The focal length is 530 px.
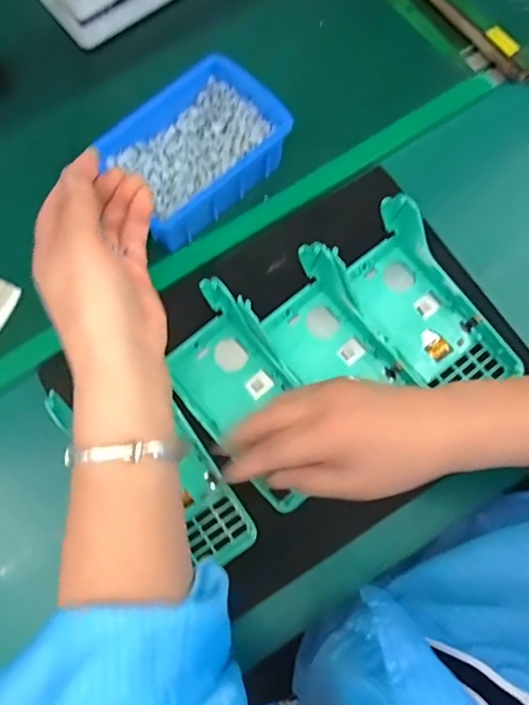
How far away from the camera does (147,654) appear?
22.2cm

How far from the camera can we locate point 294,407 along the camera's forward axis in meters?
0.314

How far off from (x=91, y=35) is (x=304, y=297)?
0.331 metres

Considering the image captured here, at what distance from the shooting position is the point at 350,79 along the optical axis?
22.31 inches

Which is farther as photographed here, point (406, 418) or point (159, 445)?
point (406, 418)

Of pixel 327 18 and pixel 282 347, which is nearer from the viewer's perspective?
pixel 282 347

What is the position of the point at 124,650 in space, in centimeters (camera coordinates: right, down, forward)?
(-6.1, 13.0, 22.1)

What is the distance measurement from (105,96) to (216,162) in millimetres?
180

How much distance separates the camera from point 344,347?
17.39 inches

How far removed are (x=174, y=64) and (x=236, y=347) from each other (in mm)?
333

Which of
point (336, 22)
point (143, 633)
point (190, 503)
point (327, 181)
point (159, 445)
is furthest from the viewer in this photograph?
point (336, 22)

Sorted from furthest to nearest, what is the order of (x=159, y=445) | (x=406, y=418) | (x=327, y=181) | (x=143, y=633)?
(x=327, y=181) → (x=406, y=418) → (x=159, y=445) → (x=143, y=633)

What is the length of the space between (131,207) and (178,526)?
19.1cm

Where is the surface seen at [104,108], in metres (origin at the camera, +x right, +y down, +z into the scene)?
(-0.162, -0.244, 0.534)

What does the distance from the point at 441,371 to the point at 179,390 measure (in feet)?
0.694

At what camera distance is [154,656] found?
0.224 metres

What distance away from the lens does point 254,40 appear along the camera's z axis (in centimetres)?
58.0

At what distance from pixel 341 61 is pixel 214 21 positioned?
0.139 m

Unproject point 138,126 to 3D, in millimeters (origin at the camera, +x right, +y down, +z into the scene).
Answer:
(-107, -189, 447)

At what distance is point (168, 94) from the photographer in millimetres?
457

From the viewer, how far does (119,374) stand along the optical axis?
0.864ft

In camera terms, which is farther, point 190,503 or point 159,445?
point 190,503

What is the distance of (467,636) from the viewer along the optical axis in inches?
10.66
